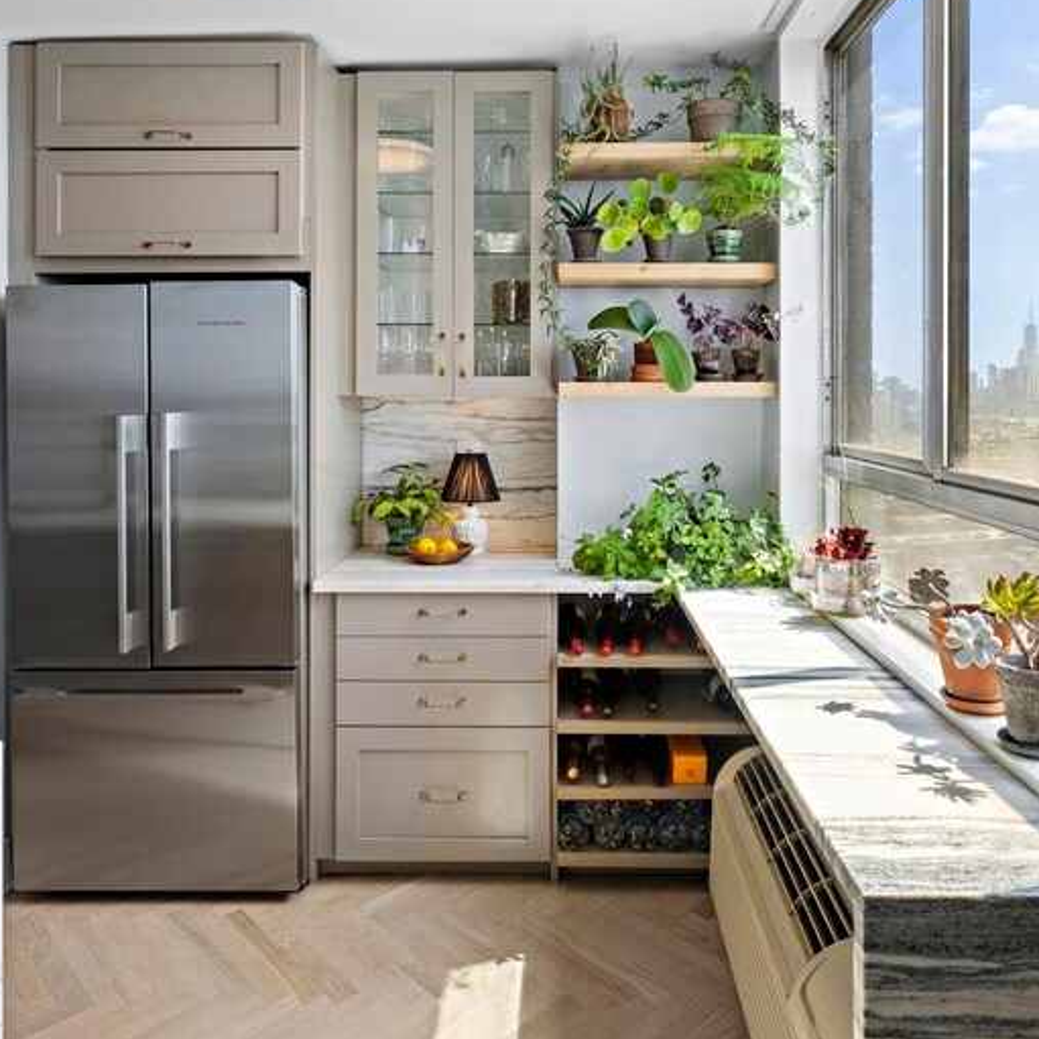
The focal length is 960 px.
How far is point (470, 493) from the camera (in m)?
3.115
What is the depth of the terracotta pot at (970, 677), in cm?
162.1
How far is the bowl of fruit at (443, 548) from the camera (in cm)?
302.1
